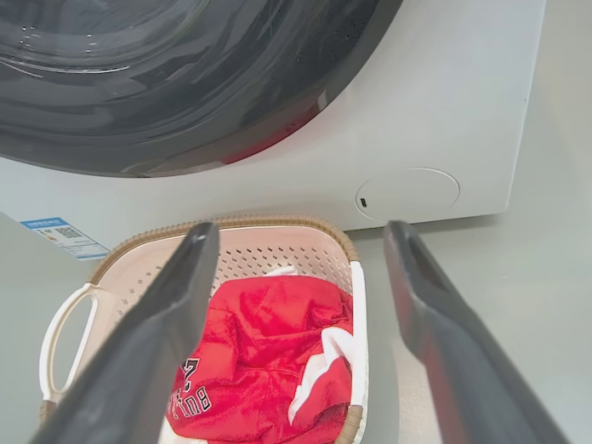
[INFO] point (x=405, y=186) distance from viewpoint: 44 centimetres
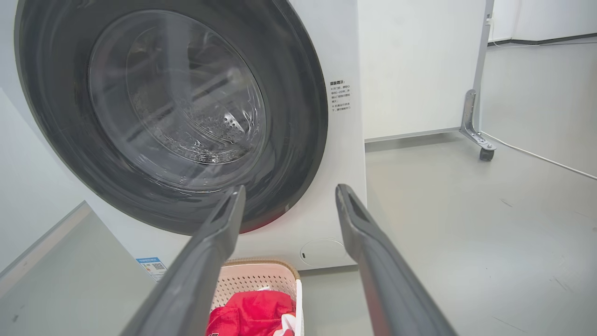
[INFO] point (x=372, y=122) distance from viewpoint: 103 centimetres
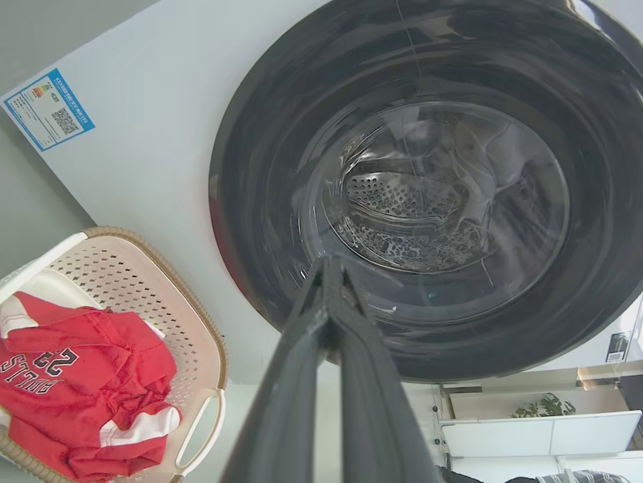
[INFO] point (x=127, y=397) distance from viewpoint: 43 centimetres
